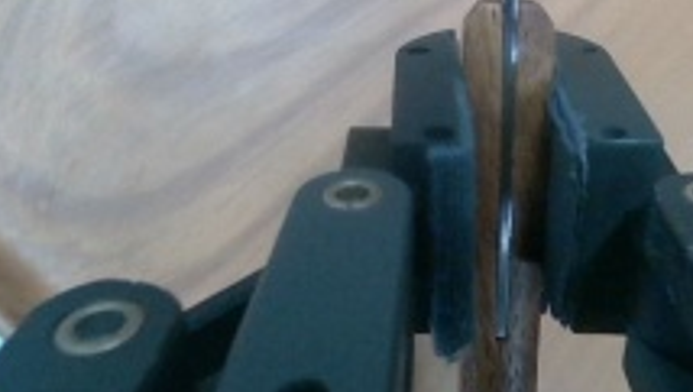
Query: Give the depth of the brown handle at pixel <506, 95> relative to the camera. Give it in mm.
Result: Roughly 88 mm.
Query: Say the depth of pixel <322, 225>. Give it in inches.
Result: Roughly 3.0 in.
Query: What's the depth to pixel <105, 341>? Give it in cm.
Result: Roughly 6.6 cm.
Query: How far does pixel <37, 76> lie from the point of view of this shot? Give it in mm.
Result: Roughly 139 mm.
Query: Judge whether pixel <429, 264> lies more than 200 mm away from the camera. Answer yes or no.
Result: No.
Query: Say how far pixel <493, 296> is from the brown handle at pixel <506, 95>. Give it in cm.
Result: Roughly 2.7 cm.
